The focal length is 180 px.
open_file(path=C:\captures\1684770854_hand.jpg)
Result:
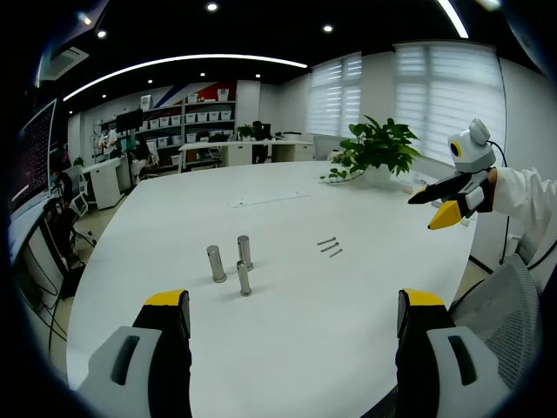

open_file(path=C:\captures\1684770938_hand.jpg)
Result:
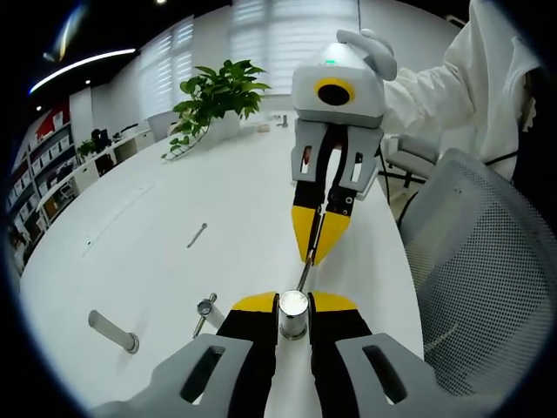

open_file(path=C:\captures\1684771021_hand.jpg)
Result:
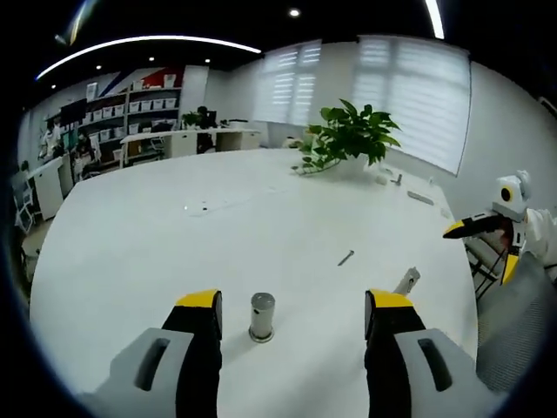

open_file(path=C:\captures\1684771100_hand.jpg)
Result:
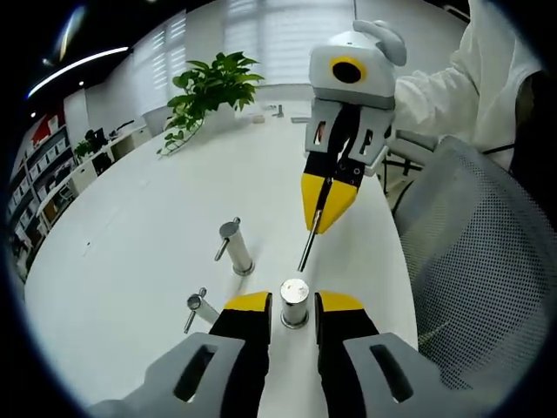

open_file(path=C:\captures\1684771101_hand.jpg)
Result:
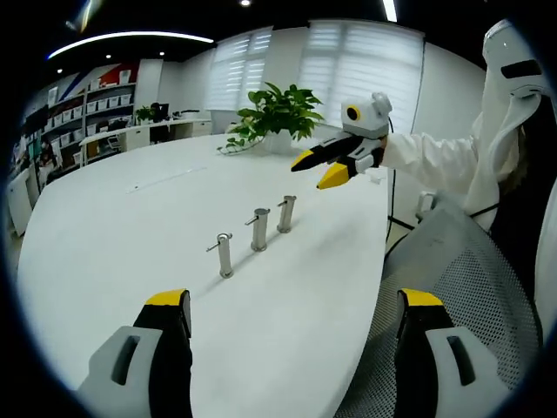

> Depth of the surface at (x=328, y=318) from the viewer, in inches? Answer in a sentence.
Its depth is about 7.6 inches.
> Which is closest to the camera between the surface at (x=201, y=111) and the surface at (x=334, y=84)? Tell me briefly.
Looks like the surface at (x=334, y=84).
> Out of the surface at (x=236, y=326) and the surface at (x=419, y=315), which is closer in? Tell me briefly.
The surface at (x=419, y=315), by the look of it.
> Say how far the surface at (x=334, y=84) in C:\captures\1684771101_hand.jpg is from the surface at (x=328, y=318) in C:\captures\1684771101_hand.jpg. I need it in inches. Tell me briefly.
105.1 inches
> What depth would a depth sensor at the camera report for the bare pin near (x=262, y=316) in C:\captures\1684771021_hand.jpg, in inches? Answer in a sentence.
That's 5.3 inches.
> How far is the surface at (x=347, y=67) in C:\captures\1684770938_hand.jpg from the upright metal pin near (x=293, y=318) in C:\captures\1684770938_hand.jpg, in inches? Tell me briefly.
About 6.7 inches apart.
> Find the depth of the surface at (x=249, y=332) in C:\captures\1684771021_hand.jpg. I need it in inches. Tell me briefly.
6.3 inches from the camera.
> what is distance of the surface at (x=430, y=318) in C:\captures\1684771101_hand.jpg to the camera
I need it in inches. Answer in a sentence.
That's 2.5 inches.
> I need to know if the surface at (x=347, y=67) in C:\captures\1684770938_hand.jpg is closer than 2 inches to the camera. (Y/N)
N.
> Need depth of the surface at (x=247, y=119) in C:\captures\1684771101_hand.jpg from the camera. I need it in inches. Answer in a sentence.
It's 30.0 inches away.
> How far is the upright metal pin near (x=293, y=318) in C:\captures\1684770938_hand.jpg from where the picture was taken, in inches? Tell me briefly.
Roughly 4.4 inches.
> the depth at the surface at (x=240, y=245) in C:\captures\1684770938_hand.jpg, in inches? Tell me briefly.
Roughly 9.4 inches from the viewpoint.
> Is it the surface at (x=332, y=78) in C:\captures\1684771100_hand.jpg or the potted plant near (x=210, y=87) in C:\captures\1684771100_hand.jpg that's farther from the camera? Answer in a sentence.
That would be the potted plant near (x=210, y=87) in C:\captures\1684771100_hand.jpg.
